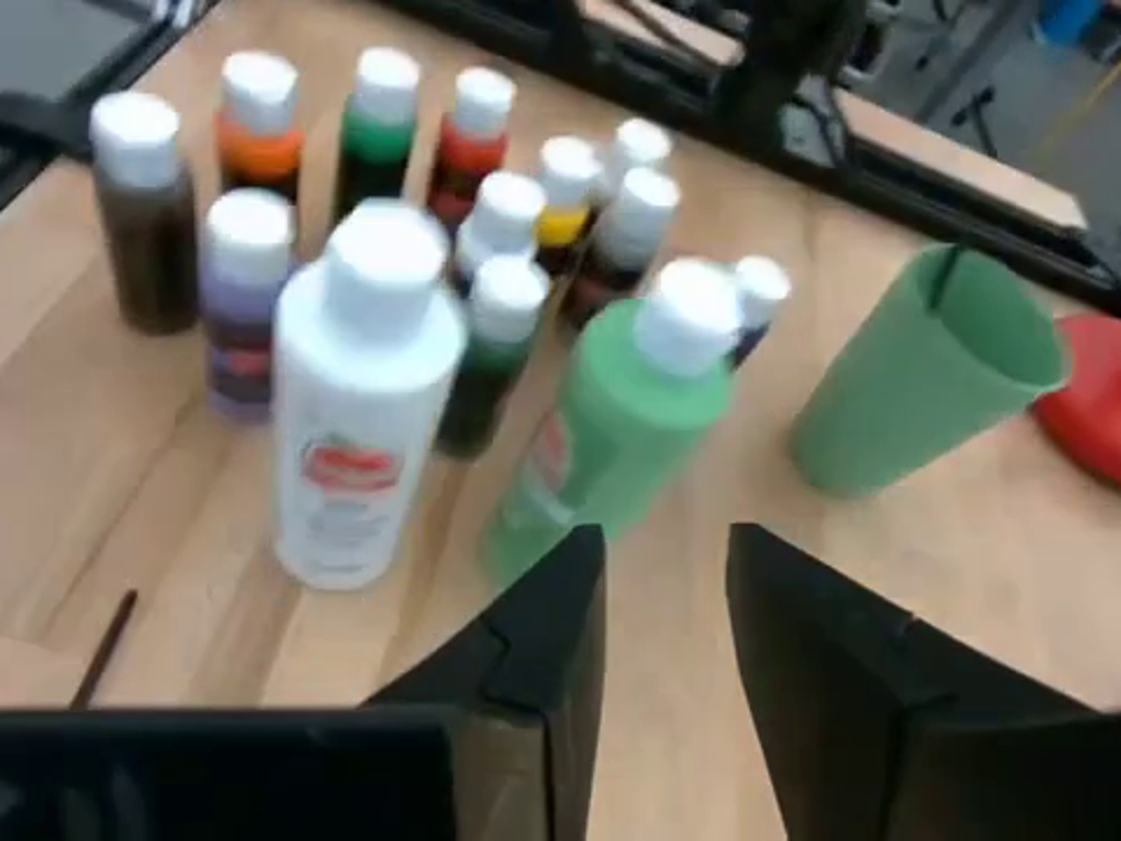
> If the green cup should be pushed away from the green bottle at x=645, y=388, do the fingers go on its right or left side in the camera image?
left
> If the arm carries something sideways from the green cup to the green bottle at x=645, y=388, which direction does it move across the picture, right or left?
left
